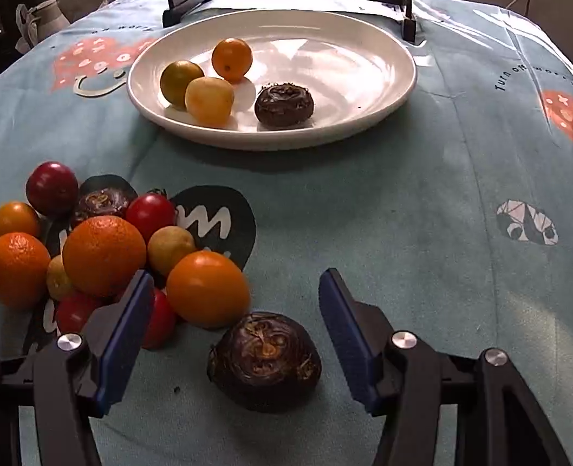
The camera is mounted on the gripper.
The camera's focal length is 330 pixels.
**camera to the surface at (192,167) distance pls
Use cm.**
22.0 cm

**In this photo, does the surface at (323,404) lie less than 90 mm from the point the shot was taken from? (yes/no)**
no

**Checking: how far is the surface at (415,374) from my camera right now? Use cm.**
7.0 cm

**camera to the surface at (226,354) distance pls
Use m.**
0.132 m

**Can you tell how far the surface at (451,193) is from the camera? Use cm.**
19.6 cm

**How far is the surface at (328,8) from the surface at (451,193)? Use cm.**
38.1 cm

